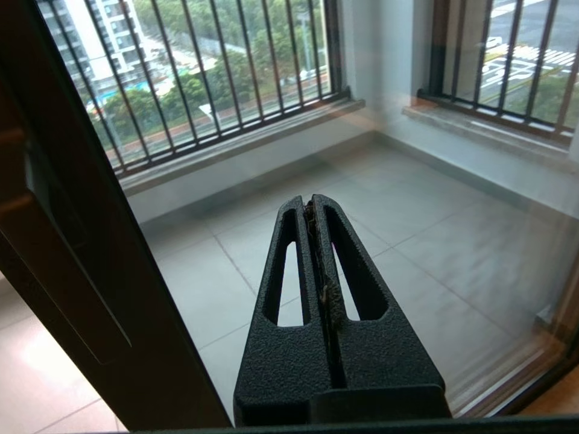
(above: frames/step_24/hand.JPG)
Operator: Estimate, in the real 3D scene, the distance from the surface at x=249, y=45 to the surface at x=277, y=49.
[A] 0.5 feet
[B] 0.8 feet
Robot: A
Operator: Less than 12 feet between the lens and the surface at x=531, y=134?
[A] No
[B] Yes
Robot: B
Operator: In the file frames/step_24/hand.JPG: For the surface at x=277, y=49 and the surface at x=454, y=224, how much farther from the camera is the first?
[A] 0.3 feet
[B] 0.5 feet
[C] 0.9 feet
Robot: C
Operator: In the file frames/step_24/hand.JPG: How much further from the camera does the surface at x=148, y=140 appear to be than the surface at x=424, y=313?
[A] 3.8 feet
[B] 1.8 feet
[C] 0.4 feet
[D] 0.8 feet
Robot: B
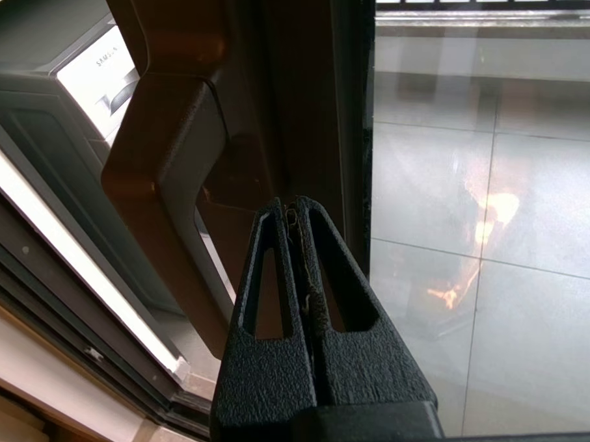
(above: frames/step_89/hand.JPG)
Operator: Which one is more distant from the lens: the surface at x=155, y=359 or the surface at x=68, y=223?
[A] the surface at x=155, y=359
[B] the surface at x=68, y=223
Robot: A
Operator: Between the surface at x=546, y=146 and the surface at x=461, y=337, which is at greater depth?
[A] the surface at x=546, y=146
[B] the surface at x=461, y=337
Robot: A
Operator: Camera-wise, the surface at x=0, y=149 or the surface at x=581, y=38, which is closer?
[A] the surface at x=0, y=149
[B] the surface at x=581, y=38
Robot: A
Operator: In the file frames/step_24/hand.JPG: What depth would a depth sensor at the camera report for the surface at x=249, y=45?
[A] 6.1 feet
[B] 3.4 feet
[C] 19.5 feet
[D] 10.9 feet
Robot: A
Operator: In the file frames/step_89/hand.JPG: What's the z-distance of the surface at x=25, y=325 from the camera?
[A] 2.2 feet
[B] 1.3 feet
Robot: A
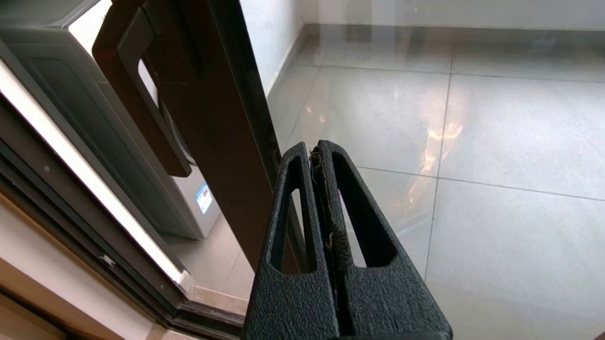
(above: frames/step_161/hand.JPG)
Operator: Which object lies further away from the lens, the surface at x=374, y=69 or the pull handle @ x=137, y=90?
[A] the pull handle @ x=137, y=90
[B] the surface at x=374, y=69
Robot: B
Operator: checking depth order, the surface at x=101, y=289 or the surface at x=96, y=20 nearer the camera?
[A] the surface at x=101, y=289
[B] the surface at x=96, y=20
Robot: B
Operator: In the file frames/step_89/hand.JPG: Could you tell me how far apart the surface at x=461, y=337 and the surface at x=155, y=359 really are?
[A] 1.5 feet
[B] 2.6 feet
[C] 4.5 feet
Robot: B
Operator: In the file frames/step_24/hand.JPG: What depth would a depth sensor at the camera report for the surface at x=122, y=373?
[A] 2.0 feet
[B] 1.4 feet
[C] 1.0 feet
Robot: C
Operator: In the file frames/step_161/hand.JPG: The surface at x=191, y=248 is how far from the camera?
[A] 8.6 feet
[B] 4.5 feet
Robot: B
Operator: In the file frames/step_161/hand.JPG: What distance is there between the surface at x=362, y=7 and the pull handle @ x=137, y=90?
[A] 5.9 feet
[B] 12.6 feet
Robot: A
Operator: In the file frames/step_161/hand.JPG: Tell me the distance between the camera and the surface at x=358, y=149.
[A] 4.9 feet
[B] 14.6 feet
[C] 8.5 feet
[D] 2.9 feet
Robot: A
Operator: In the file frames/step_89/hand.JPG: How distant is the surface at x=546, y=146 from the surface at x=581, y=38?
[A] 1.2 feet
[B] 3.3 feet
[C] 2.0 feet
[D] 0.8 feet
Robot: A
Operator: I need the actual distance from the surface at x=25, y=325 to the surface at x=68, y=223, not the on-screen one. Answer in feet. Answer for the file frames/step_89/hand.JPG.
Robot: 0.6 feet
